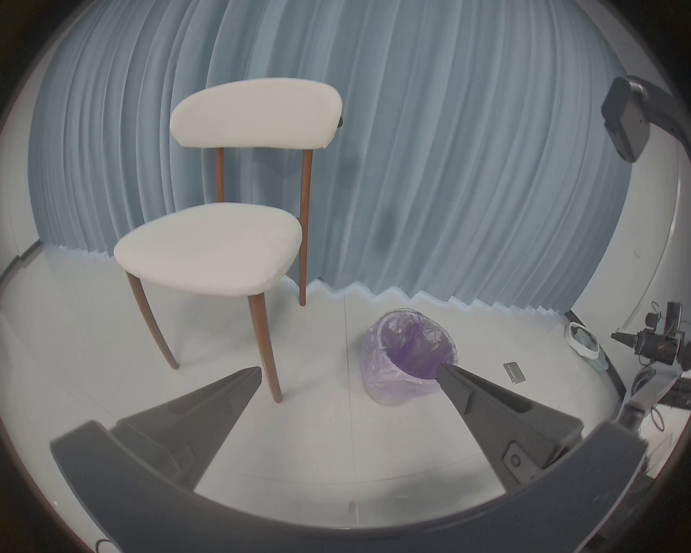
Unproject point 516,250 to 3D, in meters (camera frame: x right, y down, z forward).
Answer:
(0.963, -0.150, 0.815)

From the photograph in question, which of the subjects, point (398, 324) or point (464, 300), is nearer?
point (398, 324)

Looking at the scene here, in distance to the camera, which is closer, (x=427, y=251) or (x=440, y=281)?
(x=427, y=251)

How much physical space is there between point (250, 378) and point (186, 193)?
0.798 metres

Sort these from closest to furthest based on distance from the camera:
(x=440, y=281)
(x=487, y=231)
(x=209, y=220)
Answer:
(x=209, y=220) < (x=487, y=231) < (x=440, y=281)

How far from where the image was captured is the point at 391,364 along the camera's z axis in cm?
39.0

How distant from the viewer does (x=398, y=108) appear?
19.70 inches

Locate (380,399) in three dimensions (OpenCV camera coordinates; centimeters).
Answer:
(10.3, 35.9, 48.2)

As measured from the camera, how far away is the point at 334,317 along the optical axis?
793mm

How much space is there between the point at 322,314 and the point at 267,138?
0.665 metres

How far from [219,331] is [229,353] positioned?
0.339 ft

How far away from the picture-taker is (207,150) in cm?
46.8

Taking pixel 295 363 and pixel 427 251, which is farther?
pixel 427 251

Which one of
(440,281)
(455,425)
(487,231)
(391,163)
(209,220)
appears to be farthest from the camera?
(440,281)

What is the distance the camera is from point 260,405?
1.463 ft

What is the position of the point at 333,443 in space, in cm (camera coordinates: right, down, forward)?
(-3.2, 45.4, 40.4)

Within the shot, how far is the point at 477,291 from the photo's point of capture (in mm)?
932

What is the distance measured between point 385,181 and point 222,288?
2.255 ft

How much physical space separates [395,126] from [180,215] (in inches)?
28.81

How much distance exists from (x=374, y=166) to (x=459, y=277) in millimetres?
681

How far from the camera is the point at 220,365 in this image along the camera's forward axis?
1.651ft

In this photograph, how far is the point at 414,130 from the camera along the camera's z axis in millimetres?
532

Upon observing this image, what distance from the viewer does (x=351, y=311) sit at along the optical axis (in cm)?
83.9
